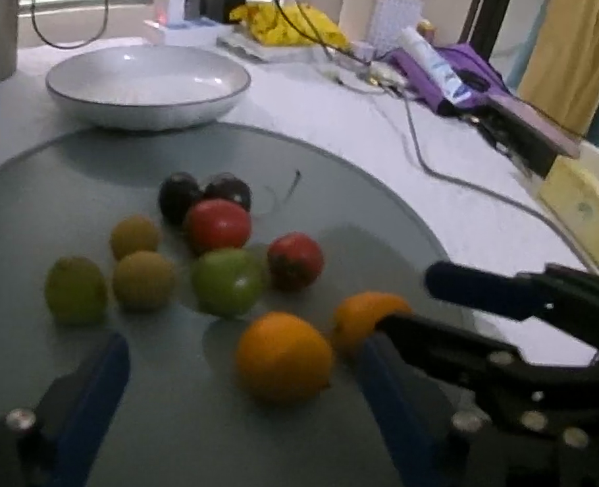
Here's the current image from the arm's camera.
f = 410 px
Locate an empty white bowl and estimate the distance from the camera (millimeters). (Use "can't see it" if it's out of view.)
x=149, y=86, 339 millimeters
